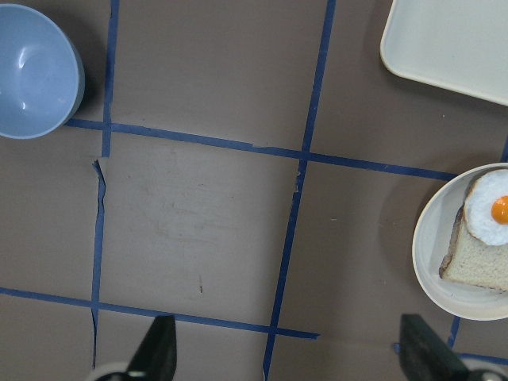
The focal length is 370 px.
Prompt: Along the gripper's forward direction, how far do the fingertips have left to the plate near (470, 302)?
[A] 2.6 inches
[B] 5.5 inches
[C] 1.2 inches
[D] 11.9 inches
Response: [D] 11.9 inches

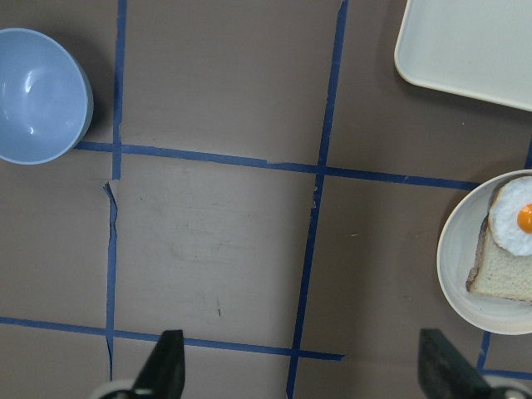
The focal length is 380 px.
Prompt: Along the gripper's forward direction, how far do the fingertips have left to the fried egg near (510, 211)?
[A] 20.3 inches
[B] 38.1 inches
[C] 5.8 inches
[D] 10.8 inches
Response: [D] 10.8 inches

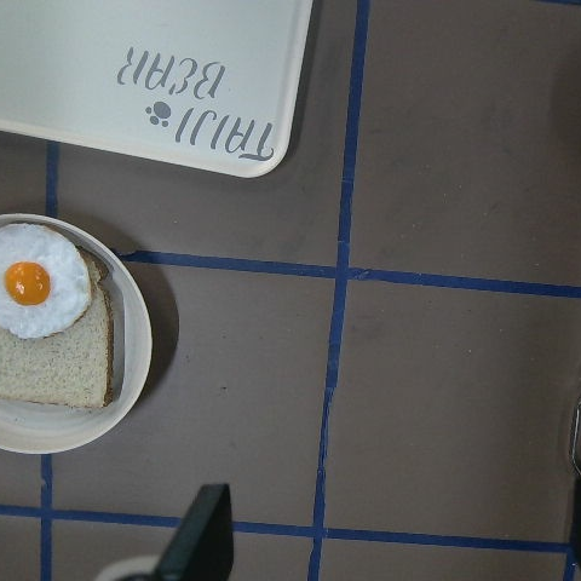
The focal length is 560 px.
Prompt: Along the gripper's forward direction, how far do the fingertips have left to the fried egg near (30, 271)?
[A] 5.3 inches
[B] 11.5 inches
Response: [B] 11.5 inches

